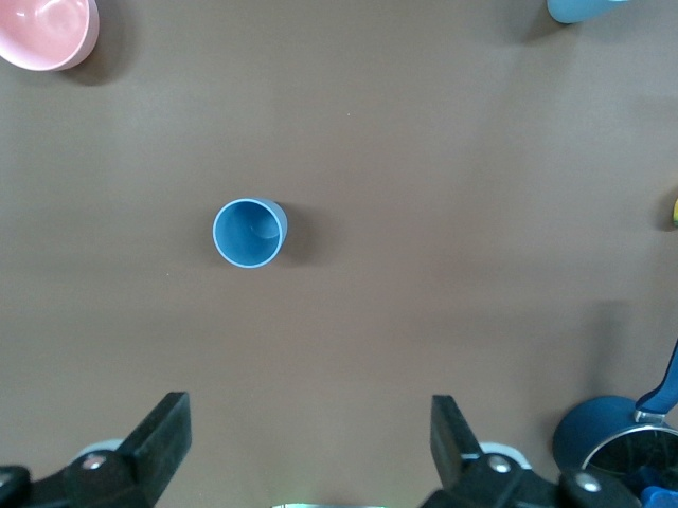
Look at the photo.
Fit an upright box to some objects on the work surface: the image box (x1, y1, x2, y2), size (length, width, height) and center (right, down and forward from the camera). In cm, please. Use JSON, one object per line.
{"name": "blue cup", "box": [213, 198, 287, 269], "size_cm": [8.6, 7.5, 10.5], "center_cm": [-10.3, -3.6, 51.1]}

